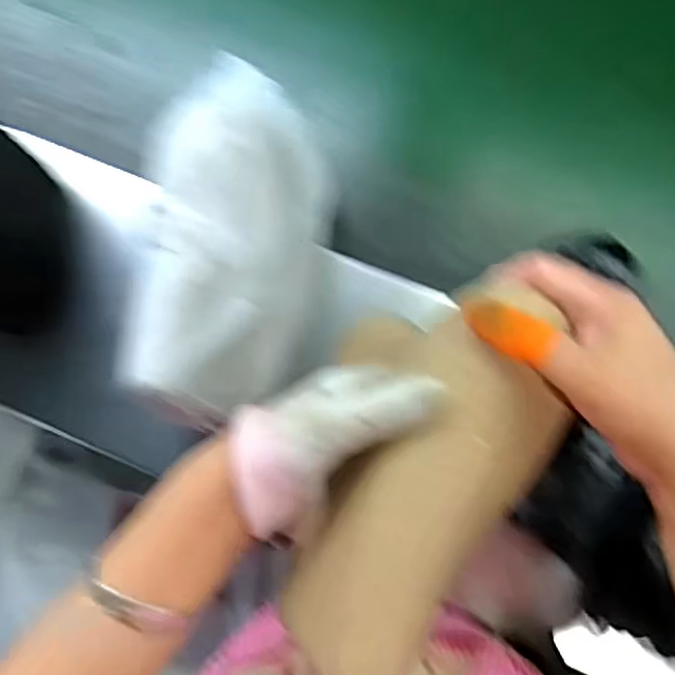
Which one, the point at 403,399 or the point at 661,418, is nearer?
the point at 661,418

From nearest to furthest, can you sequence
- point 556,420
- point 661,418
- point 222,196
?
point 661,418, point 556,420, point 222,196

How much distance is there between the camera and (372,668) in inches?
11.74

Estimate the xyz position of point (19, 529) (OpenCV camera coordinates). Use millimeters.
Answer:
(-419, 253, 891)

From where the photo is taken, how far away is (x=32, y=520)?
898 mm

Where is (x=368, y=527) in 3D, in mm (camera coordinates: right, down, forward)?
(15, 90, 323)

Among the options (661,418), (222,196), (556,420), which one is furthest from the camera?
(222,196)

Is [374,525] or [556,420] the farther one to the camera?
[556,420]

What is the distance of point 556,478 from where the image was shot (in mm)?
453

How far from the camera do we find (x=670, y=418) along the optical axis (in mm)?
290

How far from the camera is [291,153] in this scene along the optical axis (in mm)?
495

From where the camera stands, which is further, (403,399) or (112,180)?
(112,180)

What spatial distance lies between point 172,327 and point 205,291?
3.4cm

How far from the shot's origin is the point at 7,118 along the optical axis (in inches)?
23.87

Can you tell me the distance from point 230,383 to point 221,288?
6.5cm

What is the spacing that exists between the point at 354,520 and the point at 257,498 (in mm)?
49

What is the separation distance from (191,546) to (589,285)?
0.24 metres

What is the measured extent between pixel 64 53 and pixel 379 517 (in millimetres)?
578

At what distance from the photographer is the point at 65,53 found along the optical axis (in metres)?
0.67

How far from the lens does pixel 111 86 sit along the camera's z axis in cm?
64.8

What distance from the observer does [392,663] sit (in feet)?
0.99

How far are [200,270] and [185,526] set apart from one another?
0.17 metres

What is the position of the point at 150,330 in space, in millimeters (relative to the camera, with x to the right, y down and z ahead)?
(-118, -4, 426)
